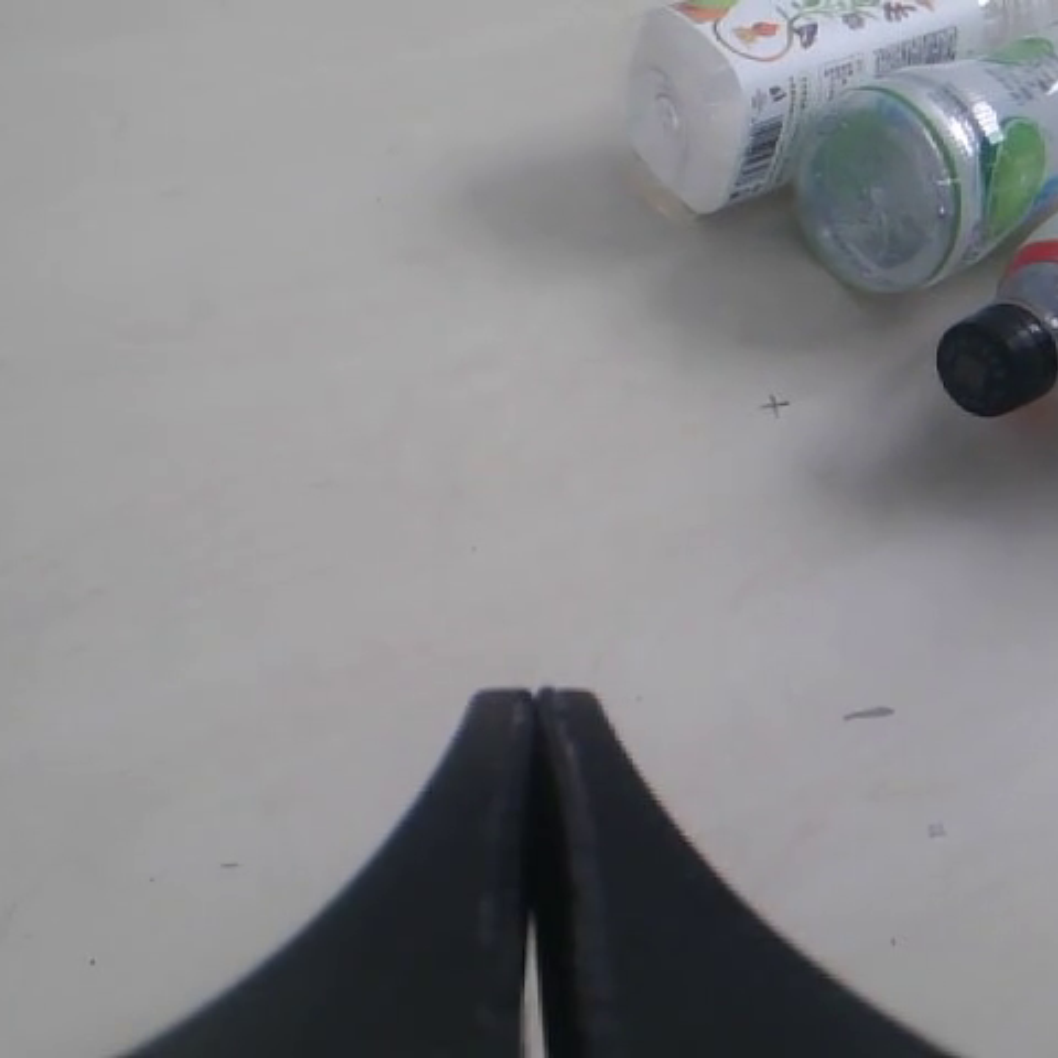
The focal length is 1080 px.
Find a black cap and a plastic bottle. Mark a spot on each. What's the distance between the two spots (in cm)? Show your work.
Black cap: pixel (995, 362), depth ≈ 30.8 cm
Plastic bottle: pixel (931, 164), depth ≈ 33.1 cm
Offset in the image plane ≈ 6.3 cm
Depth offset = 33.1 - 30.8 = 2.3 cm
Distance = √(offset in the image plane² + depth offset²) = √(6.3² + 2.3²) = 6.7 cm
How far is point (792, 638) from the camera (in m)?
0.298
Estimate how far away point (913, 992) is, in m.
0.246
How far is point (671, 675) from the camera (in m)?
0.288
